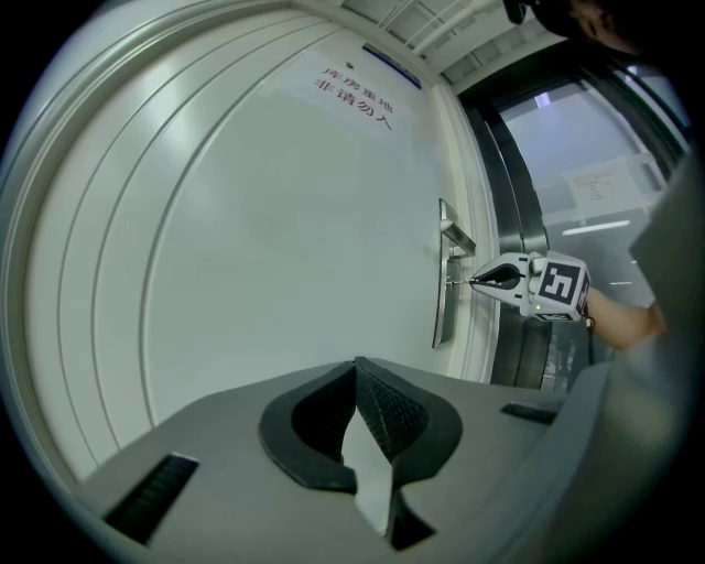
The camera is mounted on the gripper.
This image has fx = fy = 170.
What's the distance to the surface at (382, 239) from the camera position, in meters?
Approx. 0.247 m.
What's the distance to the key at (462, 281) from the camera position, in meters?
Approx. 0.348 m.
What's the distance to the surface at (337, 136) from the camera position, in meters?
Approx. 0.216 m.
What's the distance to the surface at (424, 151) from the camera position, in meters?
Approx. 0.344 m.
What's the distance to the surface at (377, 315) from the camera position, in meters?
Approx. 0.233 m.
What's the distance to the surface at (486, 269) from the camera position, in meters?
Approx. 0.266 m.
